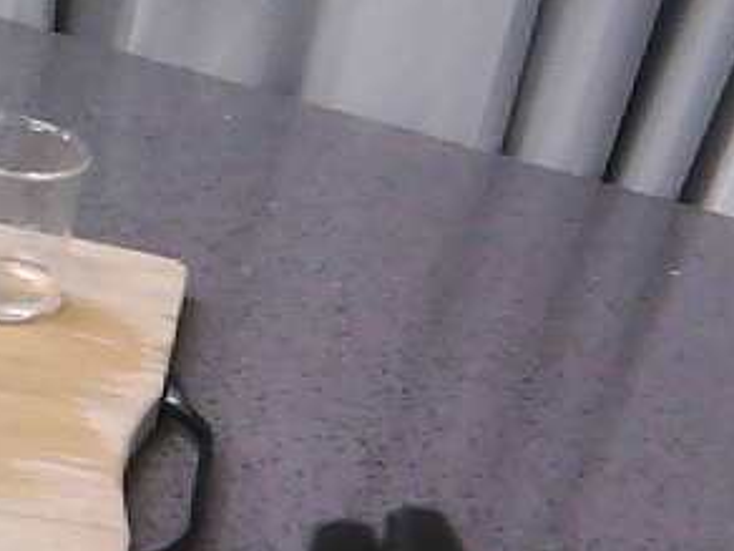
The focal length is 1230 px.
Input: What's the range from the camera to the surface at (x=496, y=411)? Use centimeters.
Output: 51.5
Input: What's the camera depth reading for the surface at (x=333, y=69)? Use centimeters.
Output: 80.9
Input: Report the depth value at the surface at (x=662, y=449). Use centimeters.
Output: 52.2
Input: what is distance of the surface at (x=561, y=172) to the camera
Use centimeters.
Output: 80.7
